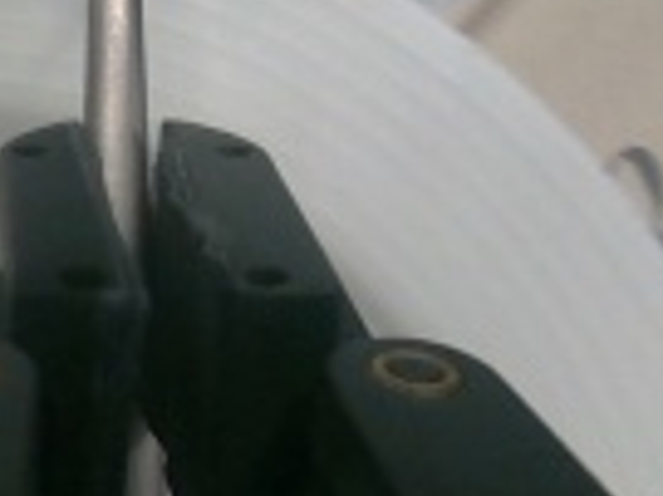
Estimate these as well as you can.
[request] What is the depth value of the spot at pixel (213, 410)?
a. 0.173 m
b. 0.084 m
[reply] b
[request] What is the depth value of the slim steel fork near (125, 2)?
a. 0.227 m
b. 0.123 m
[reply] b
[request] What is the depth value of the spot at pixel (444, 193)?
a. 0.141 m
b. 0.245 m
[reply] a
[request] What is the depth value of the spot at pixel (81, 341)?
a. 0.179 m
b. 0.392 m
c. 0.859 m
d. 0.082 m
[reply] d
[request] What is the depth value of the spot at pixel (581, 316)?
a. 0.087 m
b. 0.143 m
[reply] b
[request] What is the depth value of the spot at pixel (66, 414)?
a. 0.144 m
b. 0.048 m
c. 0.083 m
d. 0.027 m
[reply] c
